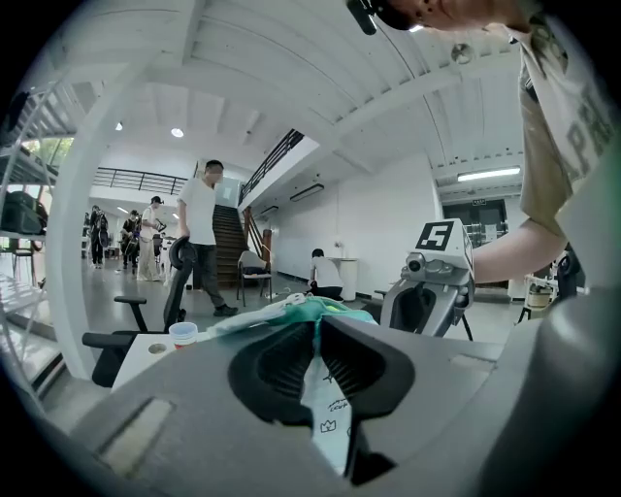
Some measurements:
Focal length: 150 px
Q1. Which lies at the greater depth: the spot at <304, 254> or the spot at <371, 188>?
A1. the spot at <304, 254>

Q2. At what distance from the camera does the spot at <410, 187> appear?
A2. approx. 209cm

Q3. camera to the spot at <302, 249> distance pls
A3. approx. 411cm

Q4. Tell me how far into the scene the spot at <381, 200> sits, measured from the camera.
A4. approx. 250cm

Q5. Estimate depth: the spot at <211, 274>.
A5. approx. 148cm

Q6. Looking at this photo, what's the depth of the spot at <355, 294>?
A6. approx. 271cm

